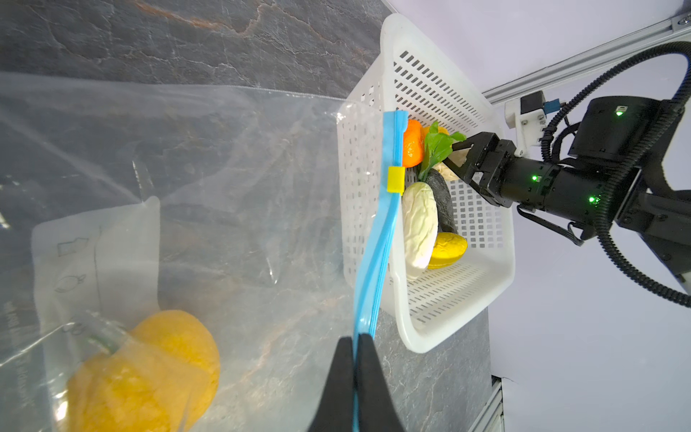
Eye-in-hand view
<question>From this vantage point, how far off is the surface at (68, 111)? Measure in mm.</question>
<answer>140 millimetres</answer>
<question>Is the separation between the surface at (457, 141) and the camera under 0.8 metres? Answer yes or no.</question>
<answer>yes</answer>
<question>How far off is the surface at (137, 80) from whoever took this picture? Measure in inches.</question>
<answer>6.4 inches</answer>
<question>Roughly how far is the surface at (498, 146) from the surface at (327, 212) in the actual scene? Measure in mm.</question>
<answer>240 millimetres</answer>
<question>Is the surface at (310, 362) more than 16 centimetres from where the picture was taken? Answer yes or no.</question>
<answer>yes</answer>
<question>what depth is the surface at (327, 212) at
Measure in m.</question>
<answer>0.271 metres</answer>
